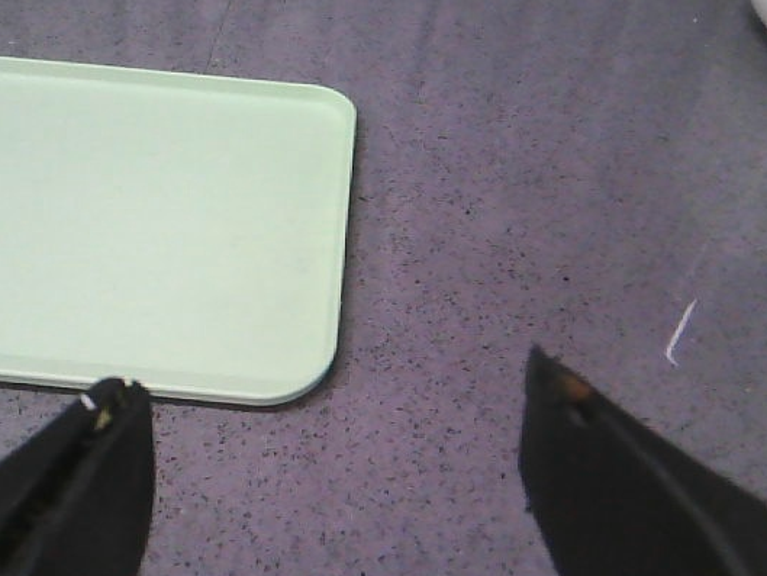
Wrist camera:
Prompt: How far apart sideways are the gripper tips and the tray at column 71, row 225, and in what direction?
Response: 14 cm to the left

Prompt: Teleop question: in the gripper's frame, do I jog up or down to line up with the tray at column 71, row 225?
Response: down

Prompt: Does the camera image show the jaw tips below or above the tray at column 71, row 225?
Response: below

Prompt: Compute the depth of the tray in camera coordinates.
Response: 40 cm

